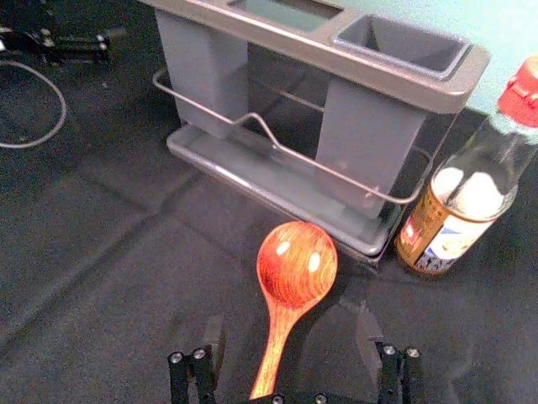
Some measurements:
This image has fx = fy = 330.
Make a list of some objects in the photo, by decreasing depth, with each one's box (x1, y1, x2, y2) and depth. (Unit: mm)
1. wooden spoon: [251, 221, 337, 400], 257 mm
2. gray utensil holder: [156, 9, 248, 137], 251 mm
3. gray utensil holder: [316, 15, 468, 218], 206 mm
4. glass bottle: [396, 55, 538, 276], 191 mm

